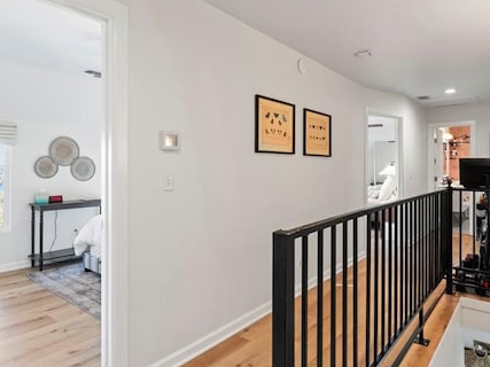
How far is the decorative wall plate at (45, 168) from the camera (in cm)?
453.5
